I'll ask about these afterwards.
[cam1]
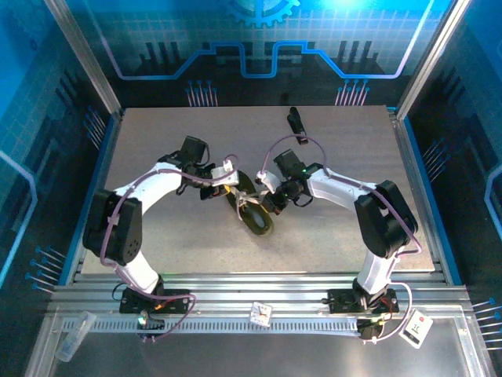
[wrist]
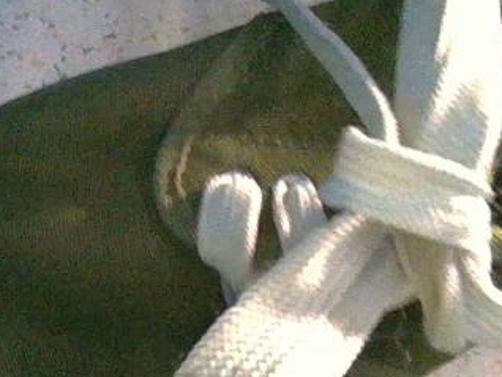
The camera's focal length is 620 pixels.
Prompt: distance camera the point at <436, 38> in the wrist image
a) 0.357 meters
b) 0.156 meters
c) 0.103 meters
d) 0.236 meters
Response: c

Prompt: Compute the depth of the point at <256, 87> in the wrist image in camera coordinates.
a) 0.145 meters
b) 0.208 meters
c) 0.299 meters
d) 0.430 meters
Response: a

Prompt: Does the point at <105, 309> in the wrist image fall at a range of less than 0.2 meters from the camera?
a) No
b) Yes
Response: b

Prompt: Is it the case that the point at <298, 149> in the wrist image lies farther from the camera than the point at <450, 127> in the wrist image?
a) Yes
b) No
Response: a

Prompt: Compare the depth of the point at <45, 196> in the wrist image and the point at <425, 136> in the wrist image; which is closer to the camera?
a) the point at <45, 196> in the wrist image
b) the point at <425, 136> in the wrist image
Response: b

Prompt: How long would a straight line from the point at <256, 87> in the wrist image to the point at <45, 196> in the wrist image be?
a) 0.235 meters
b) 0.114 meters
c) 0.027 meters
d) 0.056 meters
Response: d

